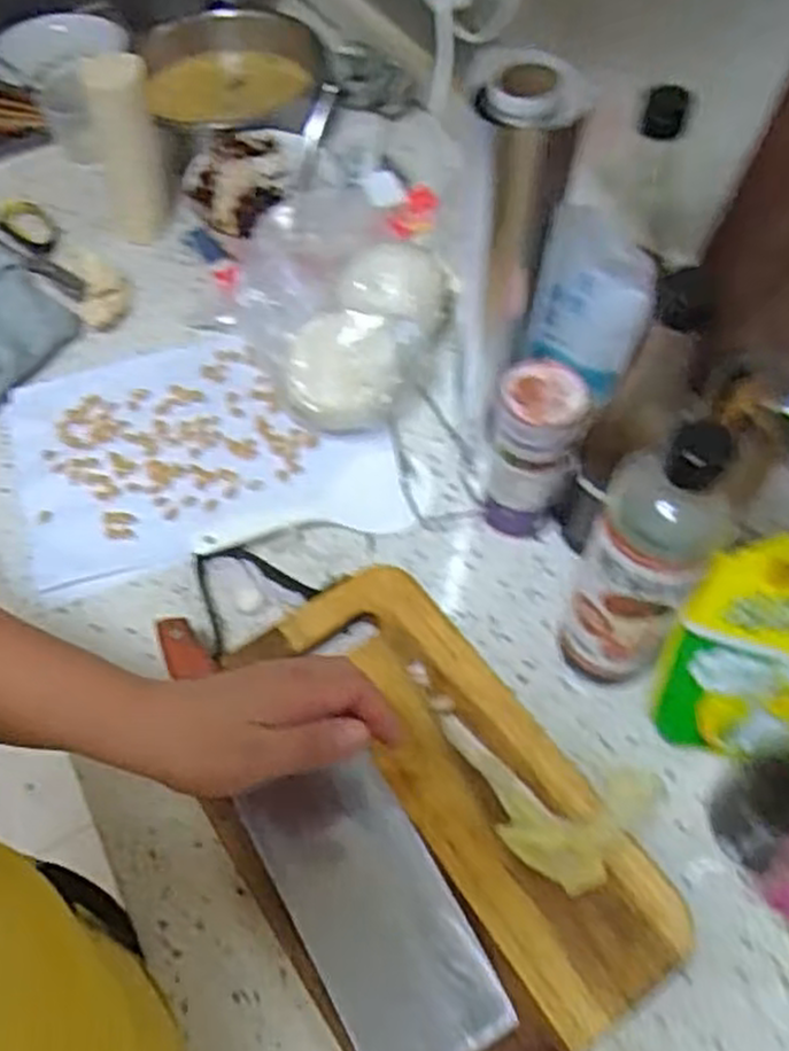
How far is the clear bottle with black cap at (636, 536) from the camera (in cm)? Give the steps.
Edges: (723, 426), (573, 671)
Physical size: about 16.4 cm
Apparent size = sqrt((723 - 573)^2 + (671 - 426)^2) = 287 px
Focal length: about 860 px
Depth = focal length * physical size / apparent size = 860 * 16.4 / 287 = 49.1 cm
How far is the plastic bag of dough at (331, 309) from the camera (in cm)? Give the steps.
Edges: (343, 186), (343, 435)
Physical size: about 20.3 cm
Apparent size = 435 - 186 = 249 px
Depth = focal length * physical size / apparent size = 860 * 20.3 / 249 = 70.1 cm
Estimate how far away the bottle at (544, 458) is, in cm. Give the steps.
Edges: (558, 362), (501, 532)
Physical size: about 12.4 cm
Apparent size = sqrt((558 - 501)^2 + (532 - 362)^2) = 179 px
Depth = focal length * physical size / apparent size = 860 * 12.4 / 179 = 59.6 cm
